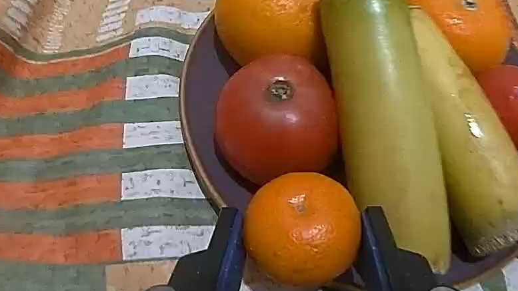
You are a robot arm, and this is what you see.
More than 0.052 metres wide: is that true of the small mandarin? Yes or no?

no

Compute the depth of the dark round plate in camera coordinates. Tell me briefly.

The camera is 0.175 metres from the dark round plate.

